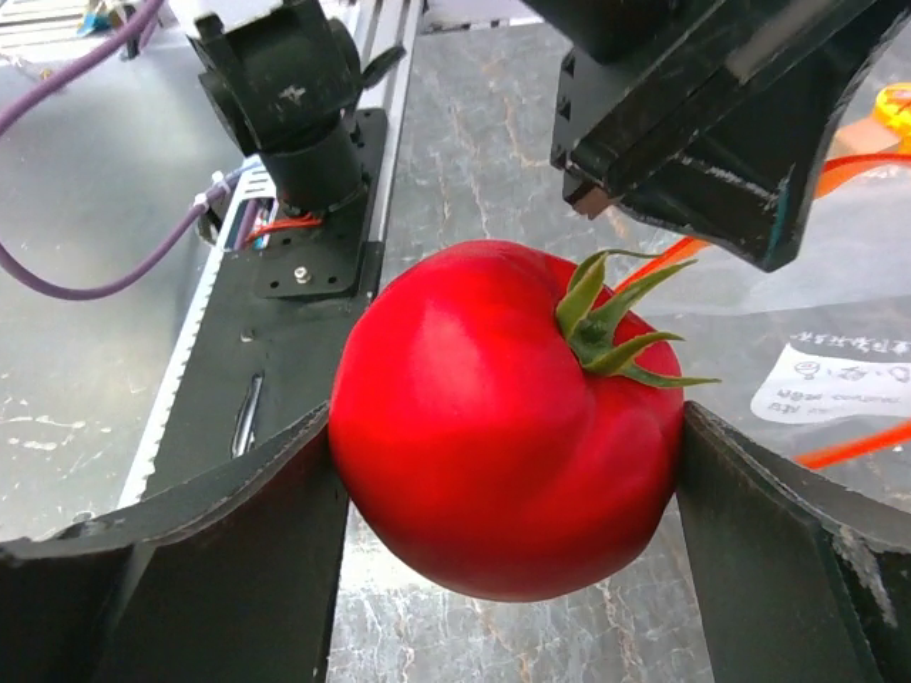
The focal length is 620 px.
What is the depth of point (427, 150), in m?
0.488
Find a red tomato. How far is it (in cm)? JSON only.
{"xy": [507, 451], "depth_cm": 10.3}
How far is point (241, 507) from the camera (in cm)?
8.4
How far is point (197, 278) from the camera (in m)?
0.434
